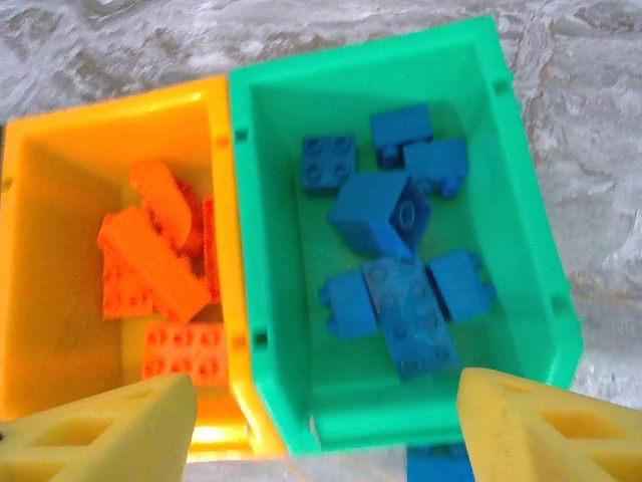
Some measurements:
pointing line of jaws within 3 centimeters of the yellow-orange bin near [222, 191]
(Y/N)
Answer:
N.
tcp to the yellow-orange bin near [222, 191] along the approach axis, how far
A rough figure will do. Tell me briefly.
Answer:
Looks like 10 centimeters.
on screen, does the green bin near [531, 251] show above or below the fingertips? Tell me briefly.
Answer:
The green bin near [531, 251] appears above the fingertips in the picture.
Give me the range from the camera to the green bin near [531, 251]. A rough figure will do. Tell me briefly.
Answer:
Close to 15 centimeters.
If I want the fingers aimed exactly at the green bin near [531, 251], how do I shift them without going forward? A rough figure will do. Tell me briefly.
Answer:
About 8 centimeters right and 1 centimeter up.
